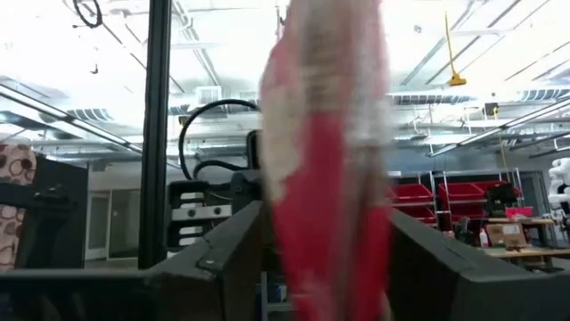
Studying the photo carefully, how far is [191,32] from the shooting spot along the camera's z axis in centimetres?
304.8

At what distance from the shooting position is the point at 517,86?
12.818ft

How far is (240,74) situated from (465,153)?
3.594 metres

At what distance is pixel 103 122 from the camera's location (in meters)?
3.896

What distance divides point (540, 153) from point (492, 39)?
2269 millimetres

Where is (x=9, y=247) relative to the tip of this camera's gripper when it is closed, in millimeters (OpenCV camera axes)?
(-1871, 555, 1811)

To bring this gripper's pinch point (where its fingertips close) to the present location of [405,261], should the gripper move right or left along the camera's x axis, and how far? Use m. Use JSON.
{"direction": "right", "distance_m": 0.022}

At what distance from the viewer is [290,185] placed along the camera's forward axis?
0.083 meters

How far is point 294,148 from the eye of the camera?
0.083 meters

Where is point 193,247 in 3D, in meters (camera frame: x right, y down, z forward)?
(-0.022, 0.020, 0.067)

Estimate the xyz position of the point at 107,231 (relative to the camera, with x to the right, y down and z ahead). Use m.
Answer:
(-2.687, 1.042, 4.290)

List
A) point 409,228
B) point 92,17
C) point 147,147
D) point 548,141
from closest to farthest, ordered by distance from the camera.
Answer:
point 409,228 < point 147,147 < point 92,17 < point 548,141

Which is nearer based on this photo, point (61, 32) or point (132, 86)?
point (61, 32)

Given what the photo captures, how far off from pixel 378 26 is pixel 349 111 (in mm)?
25

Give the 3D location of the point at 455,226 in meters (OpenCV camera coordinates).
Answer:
(1.924, 0.730, 3.258)

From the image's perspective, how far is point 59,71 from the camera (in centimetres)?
325.1

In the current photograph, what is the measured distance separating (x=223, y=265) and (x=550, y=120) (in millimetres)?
5956

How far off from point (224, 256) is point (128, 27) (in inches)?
137.71

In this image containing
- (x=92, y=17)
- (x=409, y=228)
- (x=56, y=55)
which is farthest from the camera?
(x=56, y=55)

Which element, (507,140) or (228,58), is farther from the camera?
(507,140)

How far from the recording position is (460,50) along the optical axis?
11.101 feet

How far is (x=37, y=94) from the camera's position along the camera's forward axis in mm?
3455

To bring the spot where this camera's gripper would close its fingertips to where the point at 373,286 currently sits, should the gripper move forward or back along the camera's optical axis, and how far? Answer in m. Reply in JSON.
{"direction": "back", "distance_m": 0.030}

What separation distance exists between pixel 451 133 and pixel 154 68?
190.68 inches

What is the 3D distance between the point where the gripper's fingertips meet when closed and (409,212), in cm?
412.4

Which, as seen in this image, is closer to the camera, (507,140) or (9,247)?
(9,247)

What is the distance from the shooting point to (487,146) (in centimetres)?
450.0
